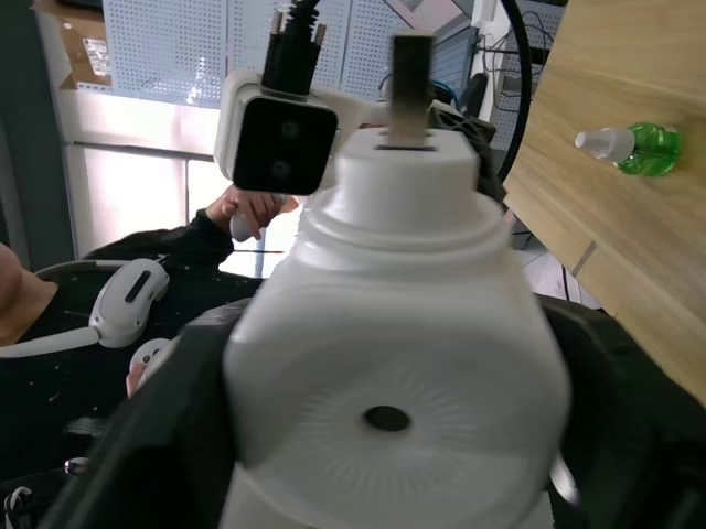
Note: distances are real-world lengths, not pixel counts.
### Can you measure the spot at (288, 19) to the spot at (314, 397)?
0.18 m

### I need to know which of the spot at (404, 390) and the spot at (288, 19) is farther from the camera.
The spot at (288, 19)

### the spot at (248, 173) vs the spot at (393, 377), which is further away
The spot at (248, 173)

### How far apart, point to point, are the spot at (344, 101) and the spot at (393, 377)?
0.17 m

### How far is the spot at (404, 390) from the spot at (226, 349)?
0.03 m

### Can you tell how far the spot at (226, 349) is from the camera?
0.07 m

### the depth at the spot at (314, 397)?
0.07 m

